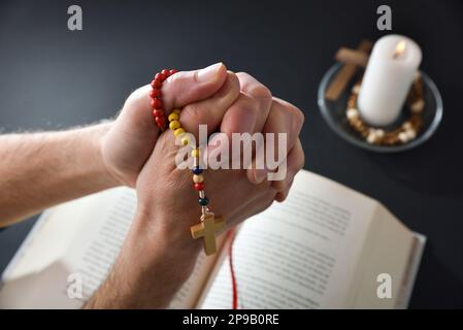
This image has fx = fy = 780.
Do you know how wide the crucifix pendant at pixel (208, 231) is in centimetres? Around 2.3 cm, I'd say.
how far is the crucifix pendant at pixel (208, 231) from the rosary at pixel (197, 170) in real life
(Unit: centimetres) ~5.8 cm
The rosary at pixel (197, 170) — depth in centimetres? 57.1 cm from the camera.
